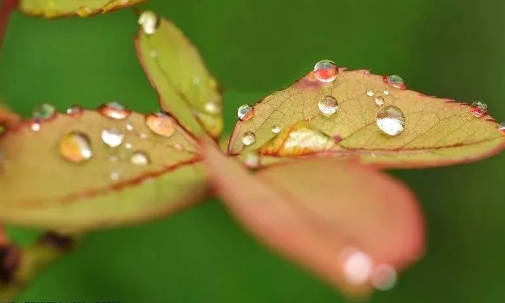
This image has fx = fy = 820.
1. Find the distance between the leaf @ 327,216 and the camera.
Options: 16.5 cm | 8.7 cm | 59.4 cm | 31.3 cm
8.7 cm
2. the depth at the shiny water bead @ 75,147?
Options: 21.1 cm | 5.0 cm | 10.3 cm
10.3 cm
